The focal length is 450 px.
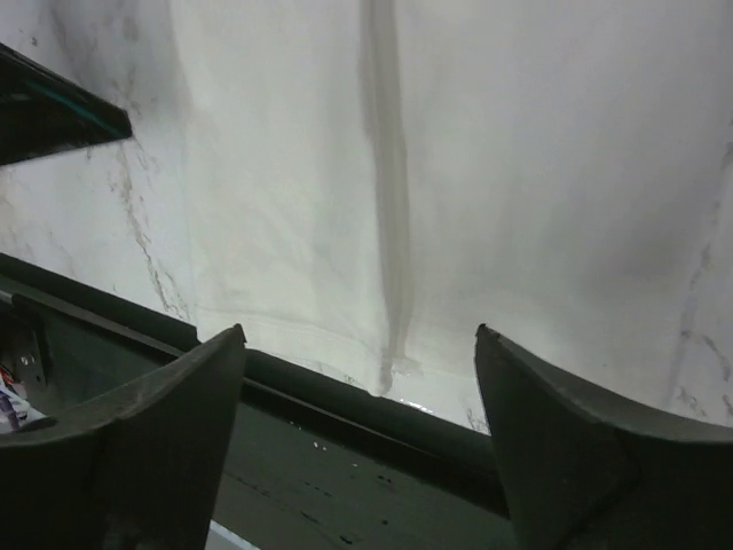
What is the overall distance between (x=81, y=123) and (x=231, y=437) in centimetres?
19.9

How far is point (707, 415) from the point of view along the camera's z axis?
6.13 inches

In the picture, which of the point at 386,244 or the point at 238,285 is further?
the point at 238,285

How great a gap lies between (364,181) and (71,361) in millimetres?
322

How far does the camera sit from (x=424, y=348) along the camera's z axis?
204 millimetres

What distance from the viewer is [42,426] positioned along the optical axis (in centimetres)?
7.3

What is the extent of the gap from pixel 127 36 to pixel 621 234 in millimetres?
262

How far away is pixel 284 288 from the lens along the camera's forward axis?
0.770ft

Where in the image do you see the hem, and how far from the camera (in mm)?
(300, 330), 237 mm

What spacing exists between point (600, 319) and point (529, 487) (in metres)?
0.085

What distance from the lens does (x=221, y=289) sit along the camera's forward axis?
25.9 centimetres

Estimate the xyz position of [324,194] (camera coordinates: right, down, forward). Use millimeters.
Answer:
(-18, -38, 207)

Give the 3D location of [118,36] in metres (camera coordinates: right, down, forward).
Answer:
(-0.136, -0.132, 0.244)

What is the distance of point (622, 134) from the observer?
5.68 inches

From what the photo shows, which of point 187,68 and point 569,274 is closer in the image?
point 569,274

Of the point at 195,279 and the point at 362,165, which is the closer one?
the point at 362,165

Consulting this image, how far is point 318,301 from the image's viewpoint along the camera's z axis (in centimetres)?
22.6

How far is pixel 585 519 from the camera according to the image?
0.076m
